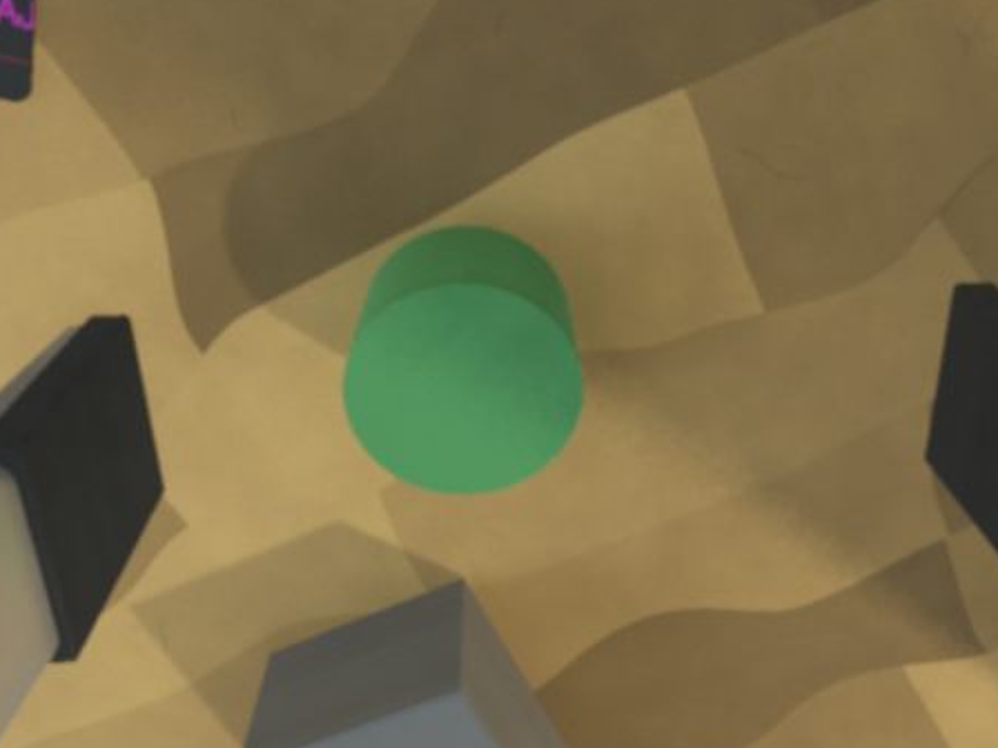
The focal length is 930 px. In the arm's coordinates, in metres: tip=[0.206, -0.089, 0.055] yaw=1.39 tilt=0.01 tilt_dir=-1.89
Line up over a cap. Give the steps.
Cap: pixel (464, 363)
Spot straight below the gripper: (524, 198)
Offset right in the image: about -0.013 m
Offset up in the image: about -0.021 m
Image right, in the arm's axes = (cos(yaw), sin(yaw)) = (cos(1.39), sin(1.39)) = (0.180, 0.984)
Image up, in the arm's axes = (-sin(yaw), cos(yaw)) = (-0.984, 0.180)
Move = offset right * image right + offset up * image up = -0.013 * (0.180, 0.984) + (-0.021) * (-0.984, 0.180) = (0.018, -0.017) m
New position = tip + move = (0.206, -0.089) + (0.018, -0.017) = (0.224, -0.106) m
Length of the move = sqrt(0.018^2 + (-0.017)^2) = 0.025 m
Already lined up (within 0.02 m)? 0.025 >= 0.02, so no
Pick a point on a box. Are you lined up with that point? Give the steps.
Box: pixel (406, 715)
Spot straight below the gripper: (524, 198)
Offset right in the image: about -0.029 m
Offset up in the image: about -0.103 m
Image right, in the arm's axes = (cos(yaw), sin(yaw)) = (cos(1.39), sin(1.39)) = (0.180, 0.984)
Image up, in the arm's axes = (-sin(yaw), cos(yaw)) = (-0.984, 0.180)
Move = offset right * image right + offset up * image up = -0.029 * (0.180, 0.984) + (-0.103) * (-0.984, 0.180) = (0.096, -0.047) m
New position = tip + move = (0.206, -0.089) + (0.096, -0.047) = (0.302, -0.136) m
Length of the move = sqrt(0.096^2 + (-0.047)^2) = 0.107 m
Lined up (within 0.02 m)? 0.107 >= 0.02, so no
